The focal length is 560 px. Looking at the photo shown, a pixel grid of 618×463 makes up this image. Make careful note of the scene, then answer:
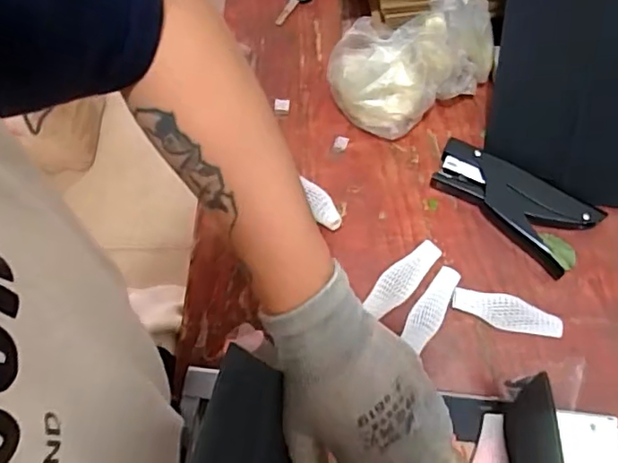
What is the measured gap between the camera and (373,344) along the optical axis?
36.1 cm

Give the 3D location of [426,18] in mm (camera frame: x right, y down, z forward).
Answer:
(116, -208, 522)

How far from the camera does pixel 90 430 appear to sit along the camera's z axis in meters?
0.256

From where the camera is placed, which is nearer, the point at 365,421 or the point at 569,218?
the point at 365,421

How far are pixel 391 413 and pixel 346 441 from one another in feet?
0.104

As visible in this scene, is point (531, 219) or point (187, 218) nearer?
point (531, 219)

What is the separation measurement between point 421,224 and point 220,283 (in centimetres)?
19.1

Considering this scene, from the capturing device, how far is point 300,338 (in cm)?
35.0

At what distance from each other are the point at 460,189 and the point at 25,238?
36.6cm

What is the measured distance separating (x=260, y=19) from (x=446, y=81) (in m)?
0.246

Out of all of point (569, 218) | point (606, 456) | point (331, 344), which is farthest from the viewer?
point (569, 218)

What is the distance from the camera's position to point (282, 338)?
1.160ft

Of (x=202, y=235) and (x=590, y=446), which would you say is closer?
(x=590, y=446)

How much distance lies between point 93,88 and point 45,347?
145mm

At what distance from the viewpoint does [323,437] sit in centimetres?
35.7

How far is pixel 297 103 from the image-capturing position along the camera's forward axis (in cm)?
58.3

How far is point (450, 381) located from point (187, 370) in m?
0.214

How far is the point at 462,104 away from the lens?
55.2 centimetres

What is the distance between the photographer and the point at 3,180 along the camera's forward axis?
235 millimetres

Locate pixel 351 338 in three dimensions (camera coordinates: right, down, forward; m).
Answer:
(0.028, 0.065, 0.354)

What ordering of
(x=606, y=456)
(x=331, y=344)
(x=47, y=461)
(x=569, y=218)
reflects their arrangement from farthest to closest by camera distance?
(x=569, y=218) > (x=606, y=456) > (x=331, y=344) > (x=47, y=461)

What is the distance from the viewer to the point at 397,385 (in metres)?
0.360

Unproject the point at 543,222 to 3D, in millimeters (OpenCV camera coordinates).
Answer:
(213, -8, 491)
